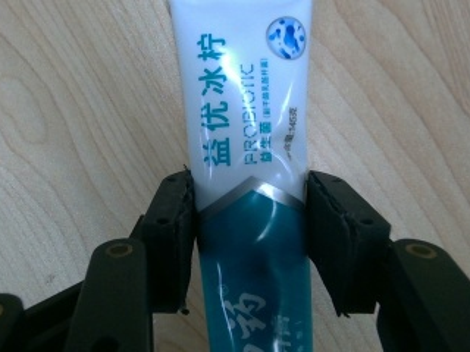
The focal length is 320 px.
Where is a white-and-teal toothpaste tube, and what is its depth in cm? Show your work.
Position in the image: (243, 38)
Opposite edges: (192, 176), (304, 175)
Span in the image = √((304 - 192)² + (176 - 175)²) = 112 px
Physical span ≈ 2.9 cm
Distance = focal length · physical span / span in the image = 320 · 2.9 / 112 = 8.3 cm
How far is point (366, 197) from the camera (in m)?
0.11
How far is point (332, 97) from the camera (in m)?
0.11
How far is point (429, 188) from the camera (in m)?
0.11
